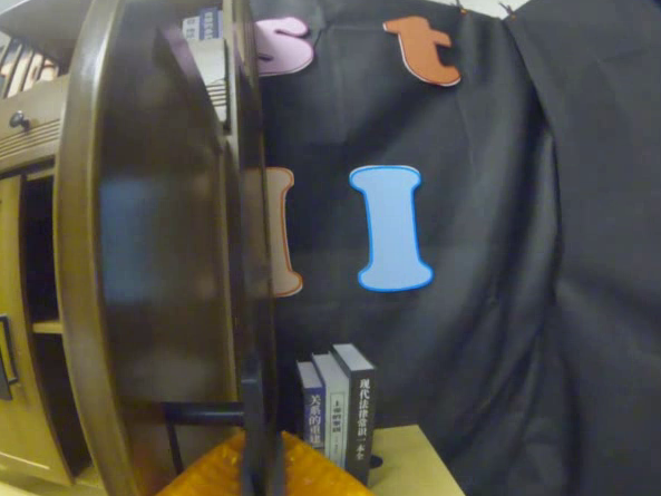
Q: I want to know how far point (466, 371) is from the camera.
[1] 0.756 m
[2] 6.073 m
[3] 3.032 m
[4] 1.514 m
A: 1
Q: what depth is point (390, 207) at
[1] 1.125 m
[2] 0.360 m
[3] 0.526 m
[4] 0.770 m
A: 4
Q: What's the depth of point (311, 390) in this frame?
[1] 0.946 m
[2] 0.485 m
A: 2
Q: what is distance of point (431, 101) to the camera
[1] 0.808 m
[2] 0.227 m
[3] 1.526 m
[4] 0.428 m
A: 1
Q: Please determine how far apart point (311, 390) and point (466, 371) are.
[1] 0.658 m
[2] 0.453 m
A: 2
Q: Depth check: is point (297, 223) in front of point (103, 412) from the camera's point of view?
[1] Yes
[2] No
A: 2
